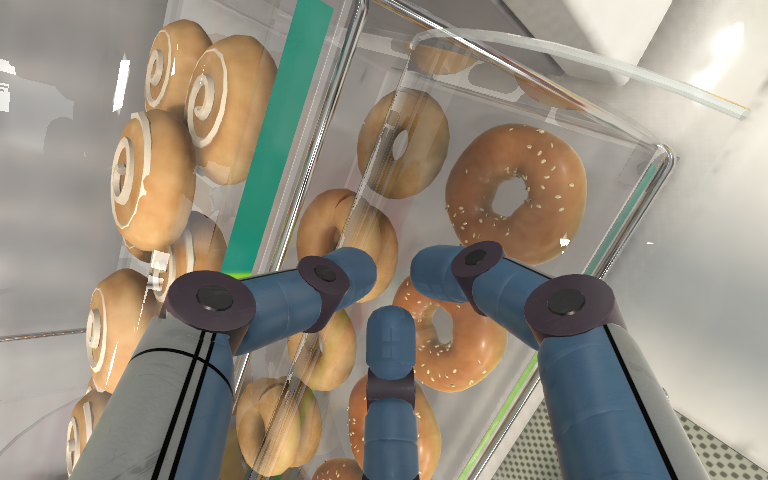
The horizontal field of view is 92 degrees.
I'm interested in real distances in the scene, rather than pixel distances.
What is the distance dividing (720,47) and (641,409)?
277mm

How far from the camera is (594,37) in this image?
185 mm

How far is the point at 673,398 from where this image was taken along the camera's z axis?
234 mm

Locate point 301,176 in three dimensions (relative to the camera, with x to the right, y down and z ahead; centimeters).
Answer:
(-3.9, -3.0, 17.8)

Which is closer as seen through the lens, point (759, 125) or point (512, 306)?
point (512, 306)

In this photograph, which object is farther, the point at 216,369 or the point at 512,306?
the point at 512,306

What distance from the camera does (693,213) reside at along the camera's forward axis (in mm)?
231

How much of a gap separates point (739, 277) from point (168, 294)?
285 millimetres

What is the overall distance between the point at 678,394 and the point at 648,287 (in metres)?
0.067

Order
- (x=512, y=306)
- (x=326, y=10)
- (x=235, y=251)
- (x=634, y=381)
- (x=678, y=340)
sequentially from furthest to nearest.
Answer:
(x=678, y=340) → (x=235, y=251) → (x=326, y=10) → (x=512, y=306) → (x=634, y=381)

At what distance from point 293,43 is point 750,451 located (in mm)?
317

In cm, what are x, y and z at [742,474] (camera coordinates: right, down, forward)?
(20.1, 13.2, 21.0)

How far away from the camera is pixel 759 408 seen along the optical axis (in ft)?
0.683

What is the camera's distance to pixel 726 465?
0.706 ft

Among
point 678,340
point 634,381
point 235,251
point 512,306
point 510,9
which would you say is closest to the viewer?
point 634,381

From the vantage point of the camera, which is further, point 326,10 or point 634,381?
point 326,10

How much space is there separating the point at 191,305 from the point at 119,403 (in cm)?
2.1

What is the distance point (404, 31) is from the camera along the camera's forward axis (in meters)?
0.323

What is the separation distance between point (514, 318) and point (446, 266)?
31mm

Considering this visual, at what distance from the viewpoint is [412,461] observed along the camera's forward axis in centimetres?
11.5

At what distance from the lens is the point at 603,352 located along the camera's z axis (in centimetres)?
6.4

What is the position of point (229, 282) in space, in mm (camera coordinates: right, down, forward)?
(-34, 9, 84)

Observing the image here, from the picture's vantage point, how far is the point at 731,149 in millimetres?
221
